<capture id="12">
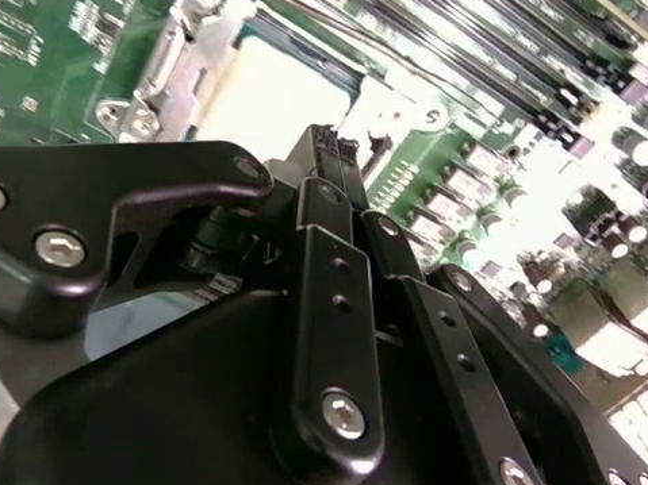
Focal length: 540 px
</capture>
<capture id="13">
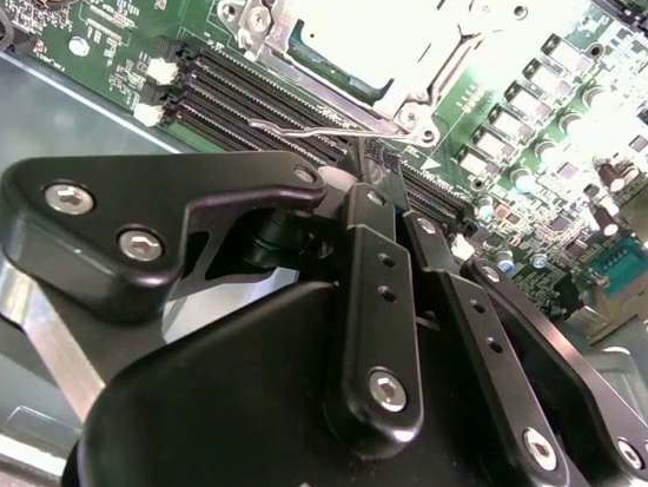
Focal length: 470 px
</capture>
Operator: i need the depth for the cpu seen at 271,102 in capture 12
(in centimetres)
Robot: 17.5 cm
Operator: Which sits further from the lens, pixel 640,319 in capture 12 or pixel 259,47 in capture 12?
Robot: pixel 640,319 in capture 12
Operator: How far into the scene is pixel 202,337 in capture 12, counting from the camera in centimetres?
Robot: 7.8 cm
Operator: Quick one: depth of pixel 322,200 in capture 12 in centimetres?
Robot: 12.5 cm
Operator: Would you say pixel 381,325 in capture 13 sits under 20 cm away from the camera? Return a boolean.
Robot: true
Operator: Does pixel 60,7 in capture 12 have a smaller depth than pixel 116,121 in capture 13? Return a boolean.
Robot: true
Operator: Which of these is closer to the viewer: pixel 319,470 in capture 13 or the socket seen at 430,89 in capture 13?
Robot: pixel 319,470 in capture 13
